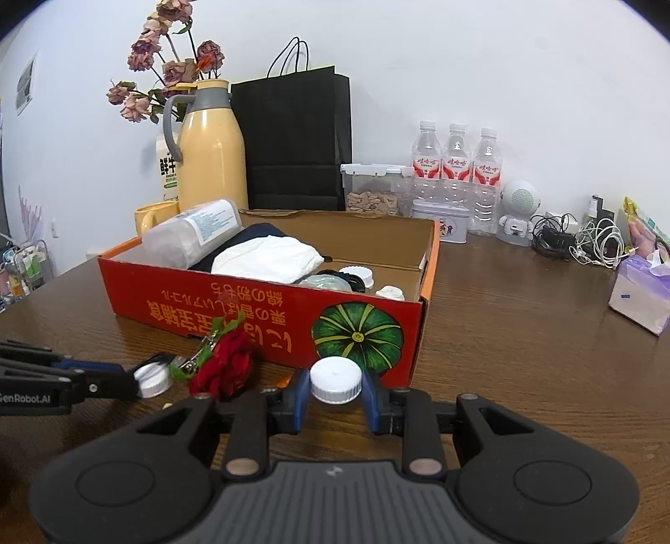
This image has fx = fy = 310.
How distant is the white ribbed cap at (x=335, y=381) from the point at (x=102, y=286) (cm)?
42.6 cm

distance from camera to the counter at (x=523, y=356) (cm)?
23.4 cm

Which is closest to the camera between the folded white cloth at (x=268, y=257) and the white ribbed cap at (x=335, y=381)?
the white ribbed cap

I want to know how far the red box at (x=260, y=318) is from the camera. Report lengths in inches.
8.3 in

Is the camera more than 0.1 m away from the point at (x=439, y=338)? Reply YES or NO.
YES

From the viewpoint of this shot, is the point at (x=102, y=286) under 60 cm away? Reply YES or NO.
YES

